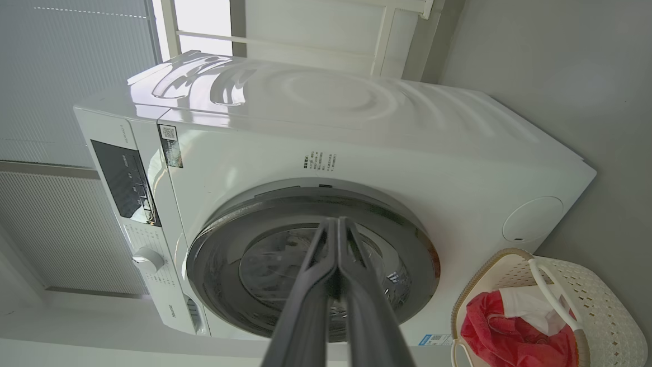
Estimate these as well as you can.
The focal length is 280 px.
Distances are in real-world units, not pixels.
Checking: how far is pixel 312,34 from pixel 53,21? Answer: 1128mm.
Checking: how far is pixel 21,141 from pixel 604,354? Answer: 2271mm.
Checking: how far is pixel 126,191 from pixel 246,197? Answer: 222mm.
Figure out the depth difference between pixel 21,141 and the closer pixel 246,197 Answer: 974mm.
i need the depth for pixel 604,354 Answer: 306mm.
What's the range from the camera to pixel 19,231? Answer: 1692mm.
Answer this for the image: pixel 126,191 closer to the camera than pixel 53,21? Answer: Yes.
